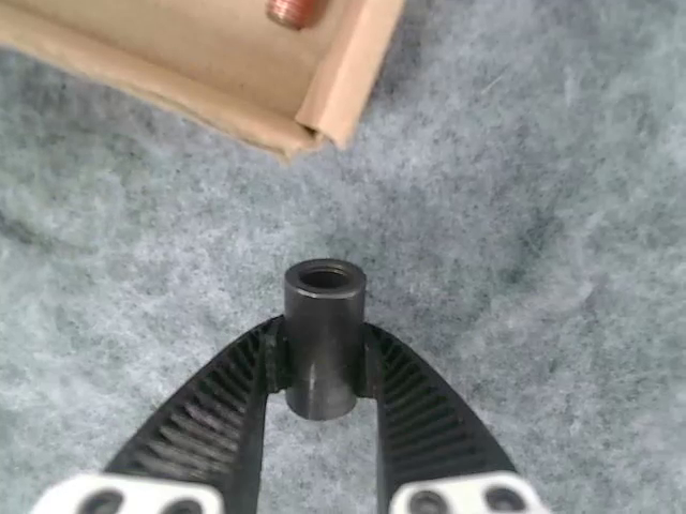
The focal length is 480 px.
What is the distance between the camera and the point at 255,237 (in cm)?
12.2

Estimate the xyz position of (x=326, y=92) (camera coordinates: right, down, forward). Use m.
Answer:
(-0.005, -0.027, 0.079)

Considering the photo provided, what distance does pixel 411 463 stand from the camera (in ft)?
0.272

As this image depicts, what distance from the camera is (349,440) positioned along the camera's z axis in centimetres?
13.3

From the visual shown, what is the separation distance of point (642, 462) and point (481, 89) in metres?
0.115

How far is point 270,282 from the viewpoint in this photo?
0.408 feet

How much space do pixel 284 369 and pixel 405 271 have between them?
0.129ft

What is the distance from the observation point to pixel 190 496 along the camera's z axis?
0.071m

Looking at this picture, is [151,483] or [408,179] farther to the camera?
[408,179]

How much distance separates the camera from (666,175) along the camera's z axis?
0.407 ft

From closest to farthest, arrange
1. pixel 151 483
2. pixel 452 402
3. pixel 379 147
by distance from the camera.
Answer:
pixel 151 483
pixel 452 402
pixel 379 147

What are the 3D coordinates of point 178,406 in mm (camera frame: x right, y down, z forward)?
(-33, 28, 92)

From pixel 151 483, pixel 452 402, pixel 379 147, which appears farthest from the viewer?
pixel 379 147

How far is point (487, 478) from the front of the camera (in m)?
0.077

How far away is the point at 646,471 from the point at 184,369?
0.440 feet

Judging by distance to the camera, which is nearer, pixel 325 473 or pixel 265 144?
pixel 265 144

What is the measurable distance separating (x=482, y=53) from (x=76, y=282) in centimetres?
11.4

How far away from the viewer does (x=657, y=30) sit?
0.386ft

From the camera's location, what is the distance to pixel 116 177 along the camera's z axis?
0.117 m

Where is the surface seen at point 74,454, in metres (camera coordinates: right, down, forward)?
(-0.075, 0.053, 0.130)

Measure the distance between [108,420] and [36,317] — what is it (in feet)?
0.106

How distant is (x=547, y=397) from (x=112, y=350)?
11.7 cm

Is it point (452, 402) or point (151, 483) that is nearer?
point (151, 483)
